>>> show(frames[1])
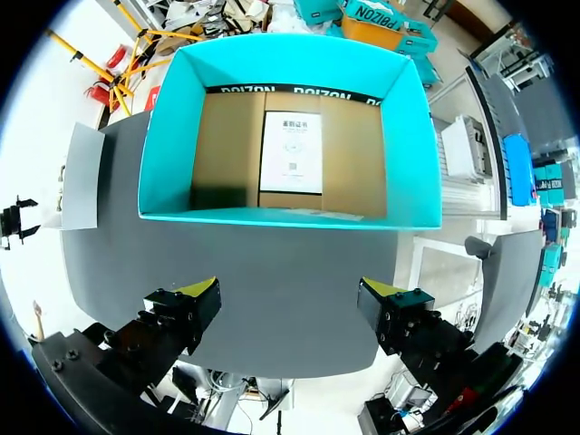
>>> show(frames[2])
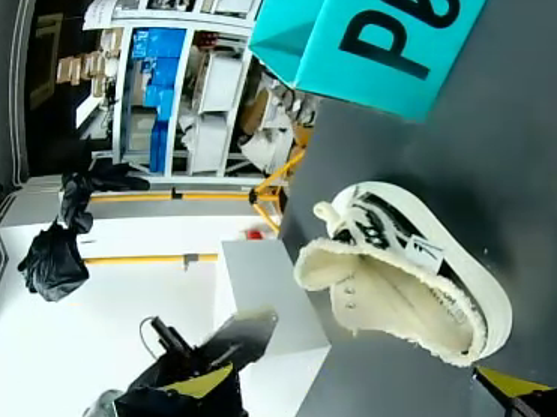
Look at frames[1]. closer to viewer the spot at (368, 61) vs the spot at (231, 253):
The spot at (368, 61)
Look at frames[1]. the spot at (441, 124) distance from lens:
42.6 centimetres
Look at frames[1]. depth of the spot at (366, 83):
28.4 centimetres
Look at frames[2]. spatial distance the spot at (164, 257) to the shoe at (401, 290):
151.6 centimetres
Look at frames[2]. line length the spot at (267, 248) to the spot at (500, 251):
51.2 centimetres
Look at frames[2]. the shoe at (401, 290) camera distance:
26.8 centimetres
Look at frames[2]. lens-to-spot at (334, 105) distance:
51.9 centimetres
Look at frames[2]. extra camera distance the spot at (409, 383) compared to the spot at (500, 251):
8.8 centimetres
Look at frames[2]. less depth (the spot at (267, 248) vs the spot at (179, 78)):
The spot at (267, 248)
